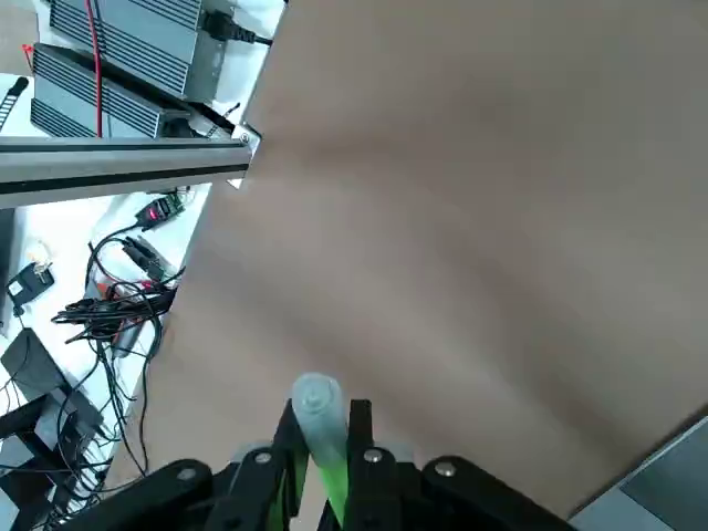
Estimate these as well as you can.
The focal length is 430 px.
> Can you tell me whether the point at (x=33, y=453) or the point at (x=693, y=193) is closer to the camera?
the point at (x=693, y=193)
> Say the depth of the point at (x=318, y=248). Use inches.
22.0 in
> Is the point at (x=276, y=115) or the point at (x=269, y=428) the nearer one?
the point at (x=276, y=115)
